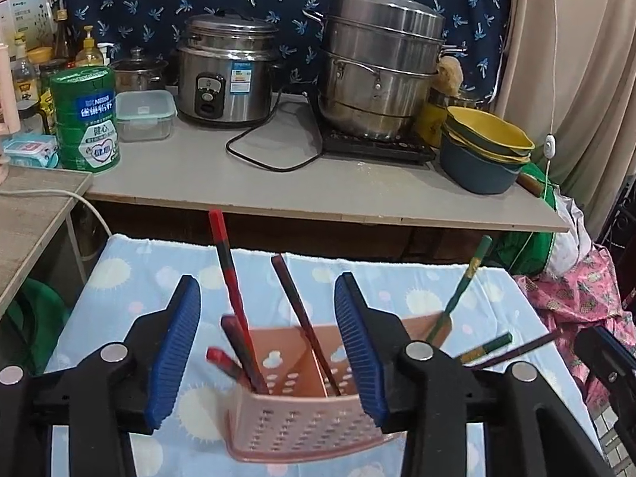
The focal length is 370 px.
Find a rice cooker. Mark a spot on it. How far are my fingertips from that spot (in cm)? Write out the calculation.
Where the fingertips would meet: pixel (265, 281), depth ~ 13.1 cm
Rice cooker: pixel (226, 76), depth ~ 80.5 cm
Forward = object depth - fingertip depth = 80.5 - 13.1 = 67.4 cm
Right of the fingertips ~ -9.0 cm
Down from the fingertips ~ -28.5 cm
Straight-line distance = sqrt(forward**2 + right**2 + down**2) = sqrt(67.4**2 + (-9.0)**2 + (-28.5)**2) = 73.7 cm
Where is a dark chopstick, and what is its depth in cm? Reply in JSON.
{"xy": [300, 311], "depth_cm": 24.4}
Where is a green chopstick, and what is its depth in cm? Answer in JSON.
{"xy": [466, 282], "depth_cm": 27.5}
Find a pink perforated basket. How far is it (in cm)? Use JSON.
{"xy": [312, 418], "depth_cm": 22.6}
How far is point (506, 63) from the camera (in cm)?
93.0
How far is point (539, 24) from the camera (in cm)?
81.4
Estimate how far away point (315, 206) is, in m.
0.640
